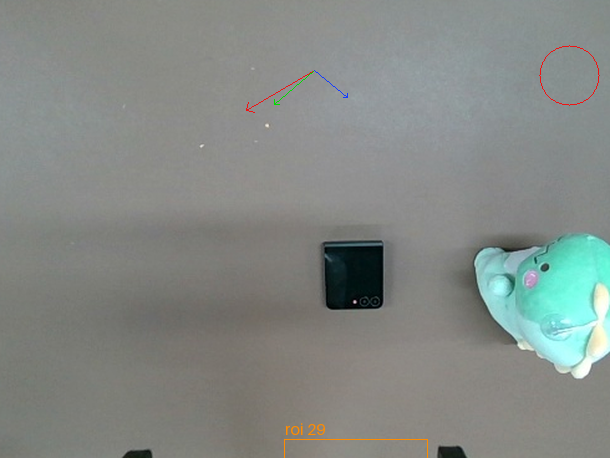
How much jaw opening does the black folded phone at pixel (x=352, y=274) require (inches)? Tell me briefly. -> 2.8 inches wide.
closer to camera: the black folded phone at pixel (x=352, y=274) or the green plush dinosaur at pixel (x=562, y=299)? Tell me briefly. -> The green plush dinosaur is in front.
